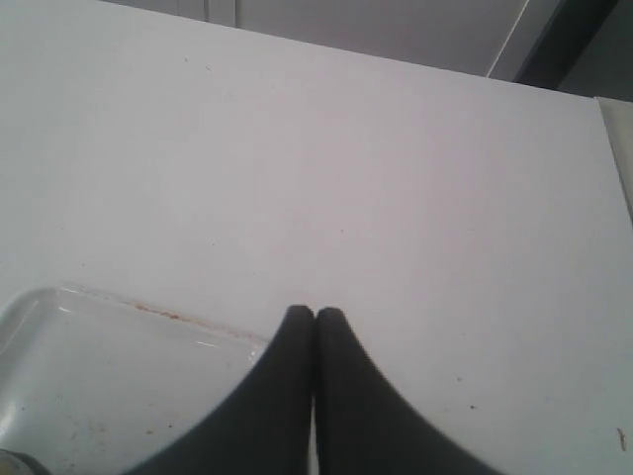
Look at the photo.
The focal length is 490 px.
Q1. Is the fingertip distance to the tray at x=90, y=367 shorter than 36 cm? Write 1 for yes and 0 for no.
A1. 1

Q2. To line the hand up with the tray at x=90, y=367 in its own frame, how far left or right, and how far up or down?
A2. left: 14.4 cm, down: 13.2 cm

